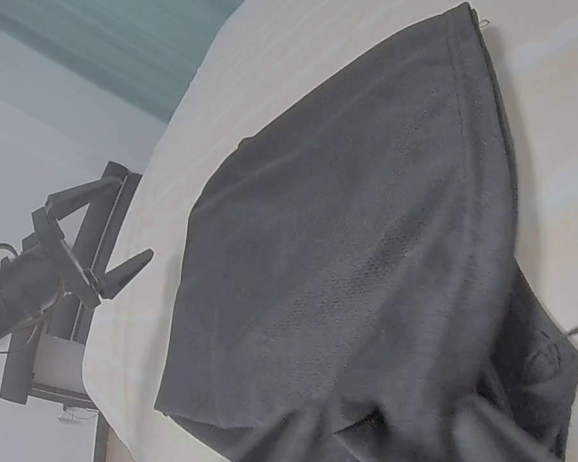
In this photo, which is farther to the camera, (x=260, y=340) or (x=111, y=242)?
(x=111, y=242)

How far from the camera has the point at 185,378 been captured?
0.883 feet

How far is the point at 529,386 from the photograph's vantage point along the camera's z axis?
0.081m

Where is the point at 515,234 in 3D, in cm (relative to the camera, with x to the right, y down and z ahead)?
(8.0, 0.1, 10.1)

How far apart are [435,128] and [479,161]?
1.29 inches

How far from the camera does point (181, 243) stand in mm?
420

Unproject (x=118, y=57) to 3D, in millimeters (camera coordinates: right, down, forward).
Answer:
(-1172, -1111, 2024)

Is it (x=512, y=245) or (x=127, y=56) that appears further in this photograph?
(x=127, y=56)

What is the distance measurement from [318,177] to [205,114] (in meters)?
0.496

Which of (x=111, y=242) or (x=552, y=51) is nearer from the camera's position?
(x=552, y=51)

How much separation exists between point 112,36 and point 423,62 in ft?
7.761

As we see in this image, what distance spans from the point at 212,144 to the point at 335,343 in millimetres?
406

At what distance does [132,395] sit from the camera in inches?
15.15

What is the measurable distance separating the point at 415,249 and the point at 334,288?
0.045 meters

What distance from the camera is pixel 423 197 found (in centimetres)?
13.3

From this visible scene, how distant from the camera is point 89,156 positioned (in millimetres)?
2268

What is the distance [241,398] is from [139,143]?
2.619m

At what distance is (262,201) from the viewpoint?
0.250 metres

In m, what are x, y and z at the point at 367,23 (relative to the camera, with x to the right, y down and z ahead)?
(0.061, -0.185, 0.262)

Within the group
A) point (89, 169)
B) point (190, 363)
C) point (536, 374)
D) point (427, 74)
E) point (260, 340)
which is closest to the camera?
point (536, 374)

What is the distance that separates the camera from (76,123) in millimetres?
2177

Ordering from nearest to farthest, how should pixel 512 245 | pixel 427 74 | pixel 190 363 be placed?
pixel 512 245 → pixel 427 74 → pixel 190 363

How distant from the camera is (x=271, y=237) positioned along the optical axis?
223 mm
